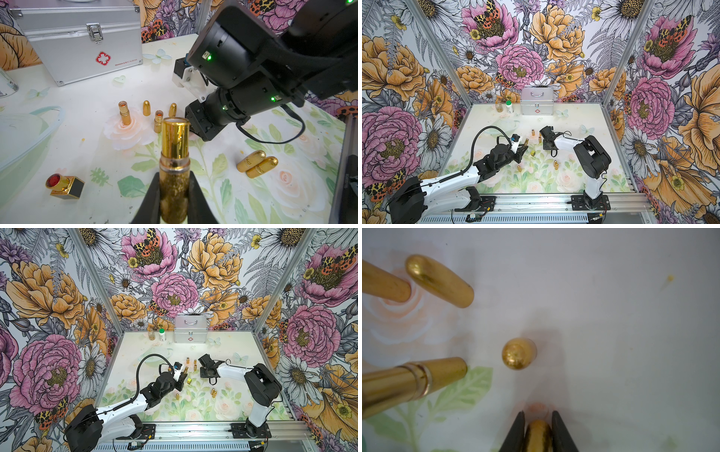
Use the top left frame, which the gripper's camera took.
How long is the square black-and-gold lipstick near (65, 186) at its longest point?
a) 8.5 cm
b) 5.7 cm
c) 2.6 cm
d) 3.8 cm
b

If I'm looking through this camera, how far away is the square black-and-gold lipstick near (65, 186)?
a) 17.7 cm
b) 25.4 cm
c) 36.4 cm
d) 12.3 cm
a

